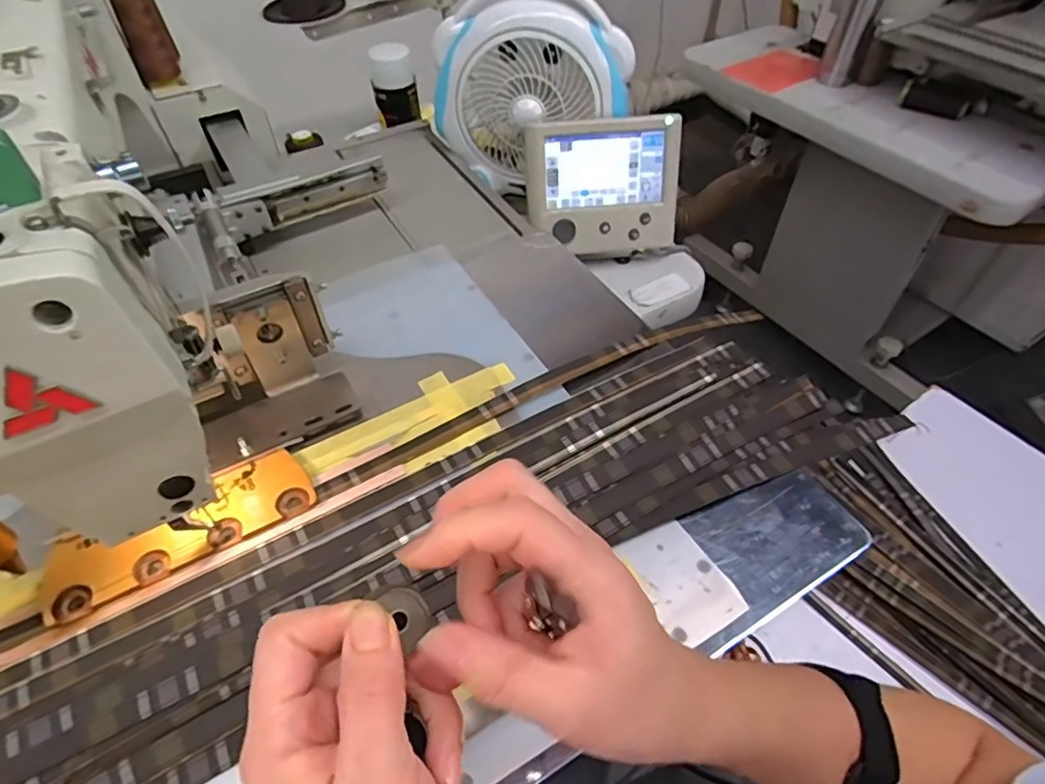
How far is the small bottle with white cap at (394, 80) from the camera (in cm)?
86.5
